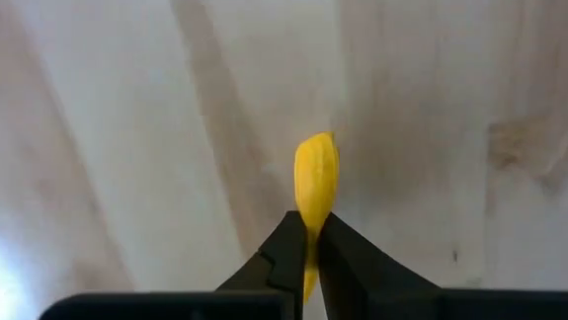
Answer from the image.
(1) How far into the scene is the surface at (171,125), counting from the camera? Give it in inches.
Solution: It's 5.4 inches away.
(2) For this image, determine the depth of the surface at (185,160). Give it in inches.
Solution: It's about 5.5 inches away.
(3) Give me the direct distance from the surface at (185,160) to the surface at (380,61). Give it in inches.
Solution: Looks like 3.6 inches.
